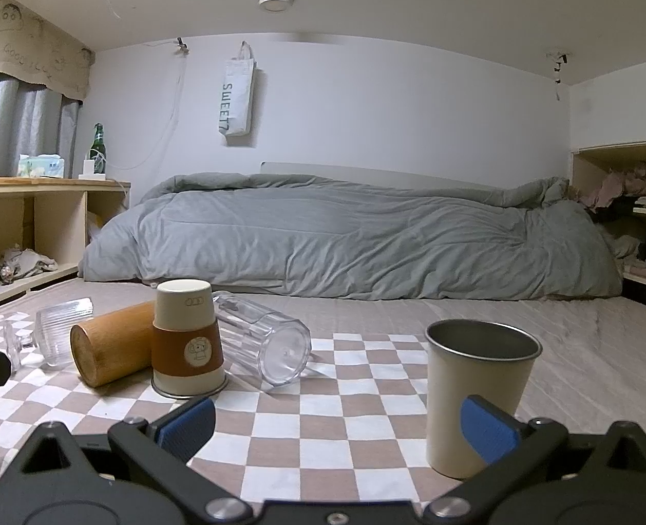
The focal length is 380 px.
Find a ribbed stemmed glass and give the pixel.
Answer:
(50, 334)

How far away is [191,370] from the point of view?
33.0 cm

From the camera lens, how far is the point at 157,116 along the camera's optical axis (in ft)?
4.517

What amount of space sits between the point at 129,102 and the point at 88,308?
1.342m

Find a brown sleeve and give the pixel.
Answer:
[186, 340]

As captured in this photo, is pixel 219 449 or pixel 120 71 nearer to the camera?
pixel 219 449

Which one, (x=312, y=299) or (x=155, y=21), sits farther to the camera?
(x=155, y=21)

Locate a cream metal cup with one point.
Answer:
(480, 388)

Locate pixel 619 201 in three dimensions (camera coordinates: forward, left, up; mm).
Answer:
(1163, -1152, 279)

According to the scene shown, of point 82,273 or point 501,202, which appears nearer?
point 82,273

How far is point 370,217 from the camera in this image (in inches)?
48.04

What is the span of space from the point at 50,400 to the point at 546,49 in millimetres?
1699

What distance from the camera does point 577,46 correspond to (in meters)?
1.021

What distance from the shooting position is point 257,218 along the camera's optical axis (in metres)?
1.139

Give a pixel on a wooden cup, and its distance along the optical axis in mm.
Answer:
[110,345], 323 mm

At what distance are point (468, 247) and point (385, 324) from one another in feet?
1.578

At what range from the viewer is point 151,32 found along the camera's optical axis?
1236 mm

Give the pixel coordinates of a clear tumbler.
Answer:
[266,340]

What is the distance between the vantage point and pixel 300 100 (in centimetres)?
139.3

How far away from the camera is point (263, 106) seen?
139.2 cm

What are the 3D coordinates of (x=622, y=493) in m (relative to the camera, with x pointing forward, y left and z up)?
(0.043, -0.053, -0.039)

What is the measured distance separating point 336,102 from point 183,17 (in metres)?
0.697
